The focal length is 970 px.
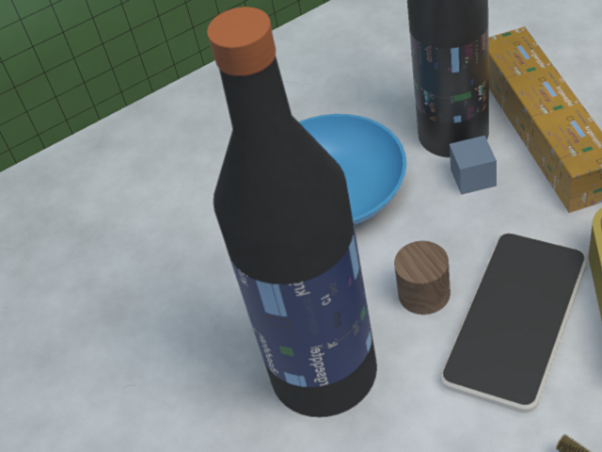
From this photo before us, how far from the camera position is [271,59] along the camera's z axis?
0.461 meters

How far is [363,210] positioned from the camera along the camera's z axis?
0.764 metres

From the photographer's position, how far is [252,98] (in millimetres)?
470

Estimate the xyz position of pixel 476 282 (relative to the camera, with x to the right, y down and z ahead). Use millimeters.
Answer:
(130, 41, 710)

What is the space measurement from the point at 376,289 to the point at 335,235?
0.637 feet

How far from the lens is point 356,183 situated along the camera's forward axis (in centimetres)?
78.8

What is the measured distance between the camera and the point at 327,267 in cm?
54.4

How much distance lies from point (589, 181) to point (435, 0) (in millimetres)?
178

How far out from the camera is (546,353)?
25.66 inches

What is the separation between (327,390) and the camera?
63.1 centimetres

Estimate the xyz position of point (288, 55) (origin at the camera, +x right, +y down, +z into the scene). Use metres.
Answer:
(-0.012, -0.162, 0.914)

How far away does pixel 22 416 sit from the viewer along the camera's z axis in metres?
0.694

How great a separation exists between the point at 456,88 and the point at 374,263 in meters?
0.148

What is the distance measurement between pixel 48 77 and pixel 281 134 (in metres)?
0.531

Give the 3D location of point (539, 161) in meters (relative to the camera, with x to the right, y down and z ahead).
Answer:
(0.191, -0.052, 0.768)

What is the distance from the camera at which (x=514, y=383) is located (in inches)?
25.22
